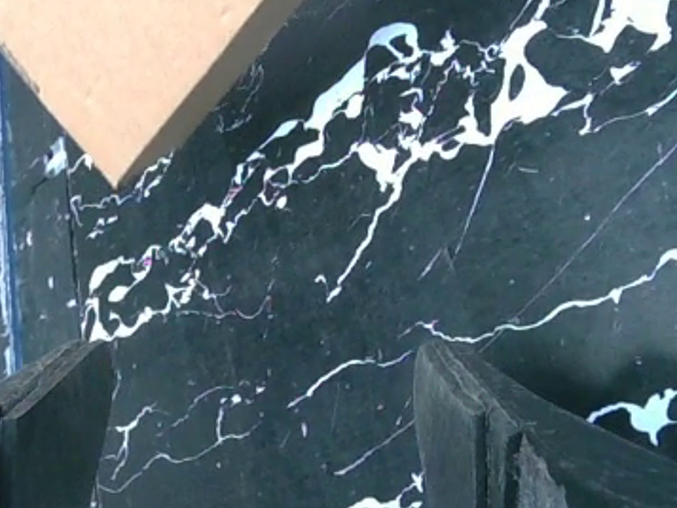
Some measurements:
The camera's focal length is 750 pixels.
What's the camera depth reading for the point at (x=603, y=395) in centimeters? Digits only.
17.9
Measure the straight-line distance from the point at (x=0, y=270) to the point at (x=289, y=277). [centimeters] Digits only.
24.5
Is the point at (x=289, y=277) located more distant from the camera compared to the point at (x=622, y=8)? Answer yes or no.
Yes
